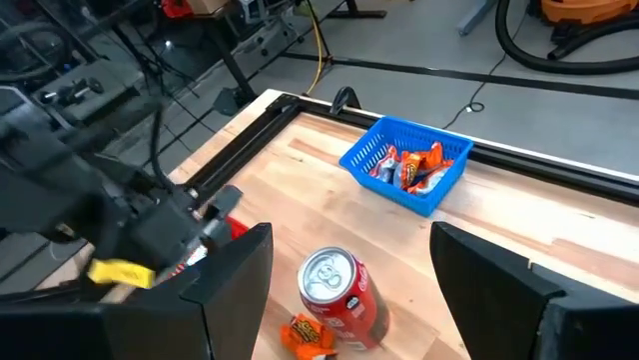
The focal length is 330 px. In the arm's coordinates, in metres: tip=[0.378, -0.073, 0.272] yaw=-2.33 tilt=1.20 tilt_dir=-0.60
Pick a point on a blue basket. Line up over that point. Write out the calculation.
Blue basket: pixel (406, 165)
Where the gripper would land: below the picture
Offset right in the picture: about 0.013 m
Offset up in the picture: about 0.270 m
Picture right, in the arm's axes = (cos(yaw), sin(yaw)) = (cos(-2.33), sin(-2.33)) = (-0.688, -0.725)
Picture up, in the arm's axes = (-sin(yaw), cos(yaw)) = (0.725, -0.688)
Move = offset right * picture right + offset up * picture up = 0.013 * (-0.688, -0.725) + 0.270 * (0.725, -0.688) = (0.187, -0.195) m
Target = tip + move = (0.378, -0.073) + (0.187, -0.195) = (0.565, -0.268) m
Distance to move = sqrt(0.187^2 + (-0.195)^2) = 0.270 m
Lined up before the move (within 0.02 m)? 0.270 >= 0.02, so no
